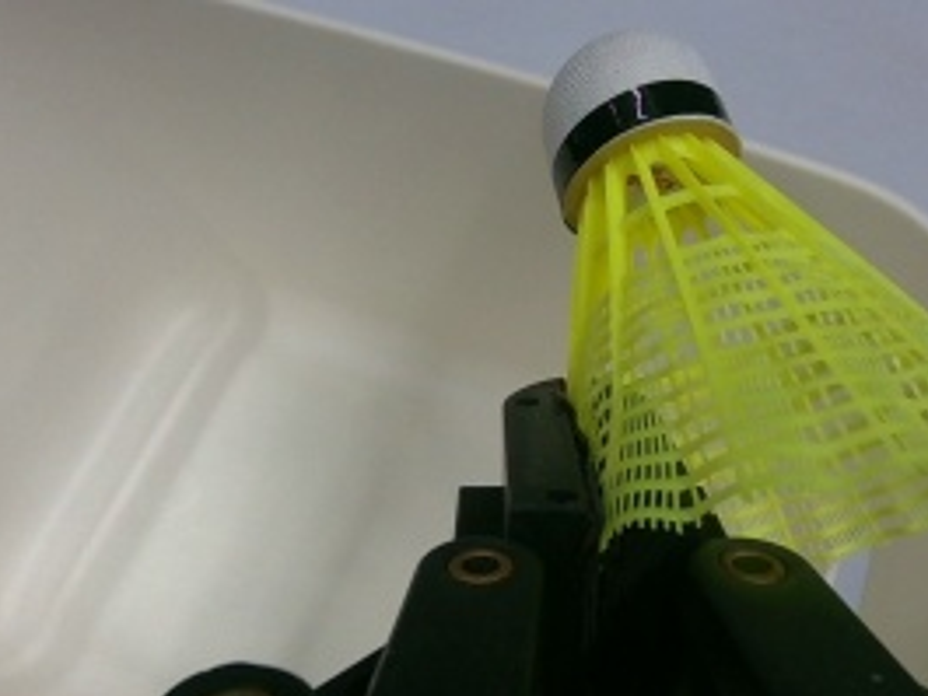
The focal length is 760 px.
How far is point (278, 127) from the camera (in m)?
0.207
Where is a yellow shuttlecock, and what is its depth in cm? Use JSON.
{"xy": [719, 431], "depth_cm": 8.4}
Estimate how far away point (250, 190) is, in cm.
24.4
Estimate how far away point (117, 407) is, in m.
0.288
